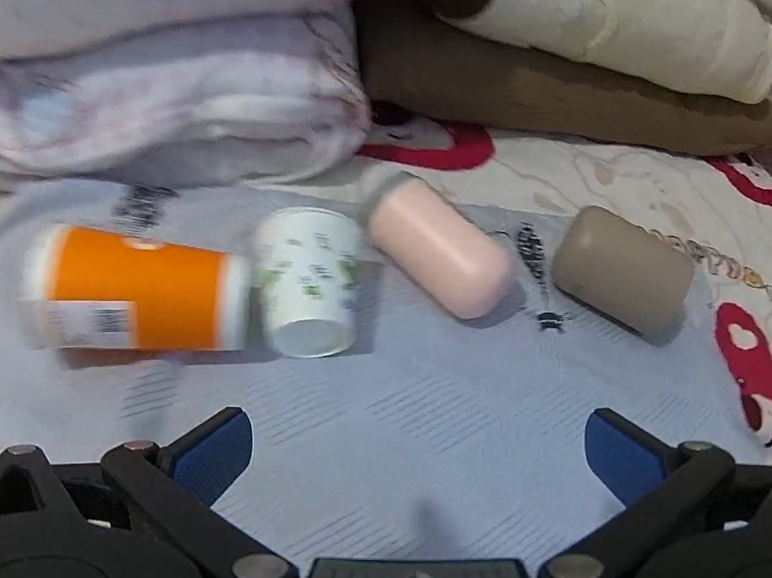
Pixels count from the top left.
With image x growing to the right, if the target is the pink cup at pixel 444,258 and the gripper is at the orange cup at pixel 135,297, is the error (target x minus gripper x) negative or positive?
positive
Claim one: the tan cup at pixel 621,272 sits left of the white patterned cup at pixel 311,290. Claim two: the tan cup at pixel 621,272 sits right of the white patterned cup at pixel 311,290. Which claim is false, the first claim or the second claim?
the first claim
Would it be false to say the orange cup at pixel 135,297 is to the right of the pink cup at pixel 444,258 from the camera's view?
yes
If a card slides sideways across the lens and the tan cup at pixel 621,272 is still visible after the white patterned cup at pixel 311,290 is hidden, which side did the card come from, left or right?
left
